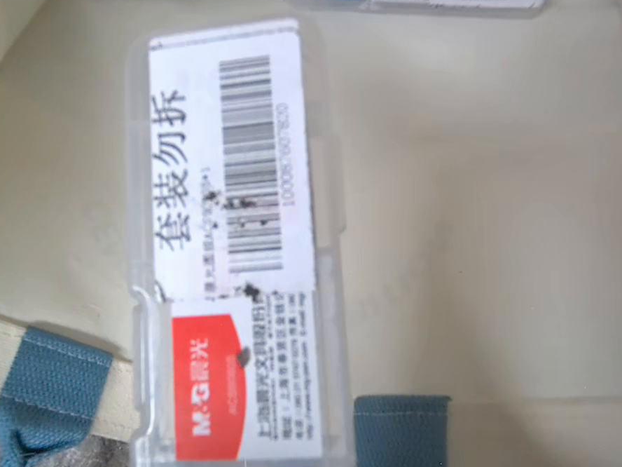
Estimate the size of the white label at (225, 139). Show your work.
Actual size ≈ 4.8 cm
Opposite edges: (218, 29), (236, 293)
Size in the image = √((236 - 218)² + (293 - 29)²) = 265 px
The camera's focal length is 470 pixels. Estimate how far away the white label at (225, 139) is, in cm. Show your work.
Depth = focal length · actual size / size in the image = 470 · 4.8 / 265 = 8.5 cm
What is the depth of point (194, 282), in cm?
8.9
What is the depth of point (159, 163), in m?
0.091
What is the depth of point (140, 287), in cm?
9.0
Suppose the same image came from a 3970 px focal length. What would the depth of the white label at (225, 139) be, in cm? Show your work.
Depth = focal length · actual size / size in the image = 3970 · 4.8 / 265 = 71.9 cm
